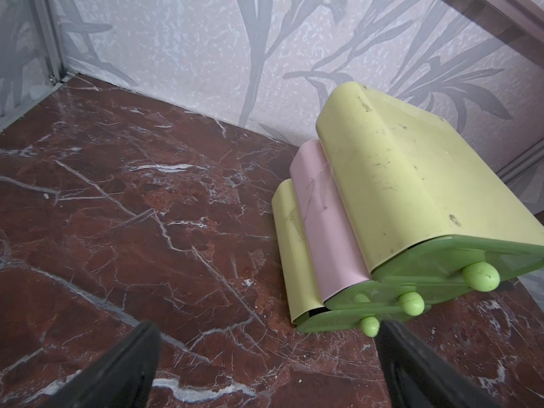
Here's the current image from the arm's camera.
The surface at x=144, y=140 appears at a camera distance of 40.6cm.
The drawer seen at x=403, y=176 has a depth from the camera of 18.1cm.
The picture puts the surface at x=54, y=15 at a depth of 40.3cm.
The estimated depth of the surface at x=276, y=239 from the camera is 38.5cm.
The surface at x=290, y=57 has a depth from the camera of 48.6cm.
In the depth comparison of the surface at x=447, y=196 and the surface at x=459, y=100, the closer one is the surface at x=447, y=196.
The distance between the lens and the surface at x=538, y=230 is 21.4cm.
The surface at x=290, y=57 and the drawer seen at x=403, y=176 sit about 41.4cm from each other.
